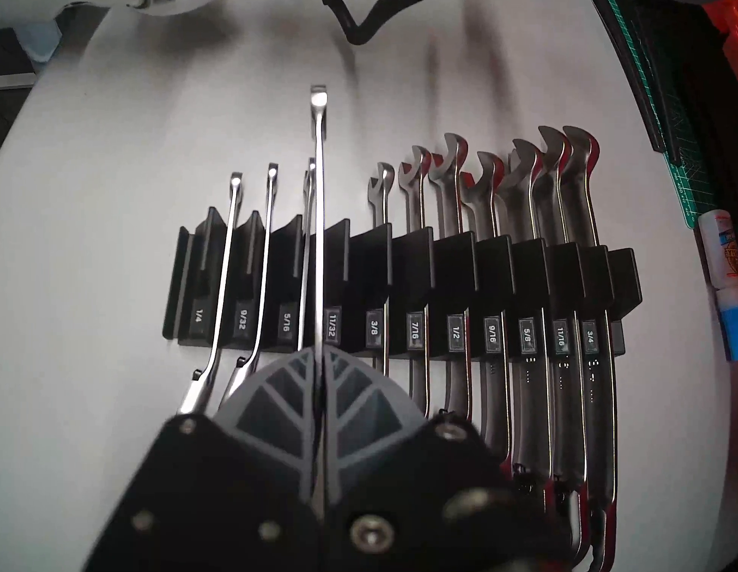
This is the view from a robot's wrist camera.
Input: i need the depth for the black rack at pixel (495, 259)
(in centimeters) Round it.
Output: 17 cm
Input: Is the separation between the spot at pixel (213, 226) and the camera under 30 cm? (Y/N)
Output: Y
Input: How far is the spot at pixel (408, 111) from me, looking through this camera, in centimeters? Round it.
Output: 22 cm
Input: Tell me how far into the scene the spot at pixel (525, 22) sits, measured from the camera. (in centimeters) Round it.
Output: 27 cm
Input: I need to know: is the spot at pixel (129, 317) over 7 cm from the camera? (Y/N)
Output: Y
